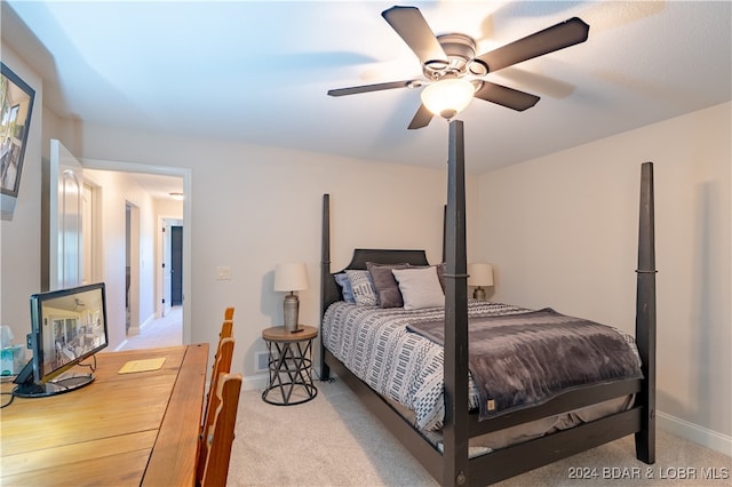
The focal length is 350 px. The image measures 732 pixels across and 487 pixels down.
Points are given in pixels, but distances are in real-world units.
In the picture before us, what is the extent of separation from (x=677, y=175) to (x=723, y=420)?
1665 millimetres

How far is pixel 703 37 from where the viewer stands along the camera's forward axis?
1.60 meters

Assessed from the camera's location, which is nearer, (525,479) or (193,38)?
(193,38)

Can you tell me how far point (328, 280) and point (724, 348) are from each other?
2985 mm

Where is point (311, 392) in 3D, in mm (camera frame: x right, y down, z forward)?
(-481, 1322, 3094)

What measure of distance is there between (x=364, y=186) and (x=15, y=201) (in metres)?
2.69

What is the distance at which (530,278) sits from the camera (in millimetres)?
3672

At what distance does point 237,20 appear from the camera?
151 centimetres

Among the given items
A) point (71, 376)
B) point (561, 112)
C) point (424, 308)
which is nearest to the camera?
point (71, 376)

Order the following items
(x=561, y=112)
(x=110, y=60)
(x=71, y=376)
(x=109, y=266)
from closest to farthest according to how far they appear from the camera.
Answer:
1. (x=71, y=376)
2. (x=110, y=60)
3. (x=561, y=112)
4. (x=109, y=266)

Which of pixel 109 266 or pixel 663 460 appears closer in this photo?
pixel 663 460

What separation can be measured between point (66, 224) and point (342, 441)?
2.30 metres

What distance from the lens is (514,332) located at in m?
2.01

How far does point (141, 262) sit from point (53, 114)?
11.1 feet

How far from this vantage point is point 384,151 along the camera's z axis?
3.41m

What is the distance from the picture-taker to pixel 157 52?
1.75 m

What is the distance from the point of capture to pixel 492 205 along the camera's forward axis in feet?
13.8

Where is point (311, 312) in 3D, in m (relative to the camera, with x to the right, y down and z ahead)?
(-0.54, 0.69, 3.50)

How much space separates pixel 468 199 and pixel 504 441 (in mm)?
3173

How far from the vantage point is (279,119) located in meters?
2.63

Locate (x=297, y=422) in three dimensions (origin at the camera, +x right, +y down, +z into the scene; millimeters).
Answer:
(-506, 1332, 2600)

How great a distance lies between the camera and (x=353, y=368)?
8.43ft

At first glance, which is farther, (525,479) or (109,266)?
(109,266)
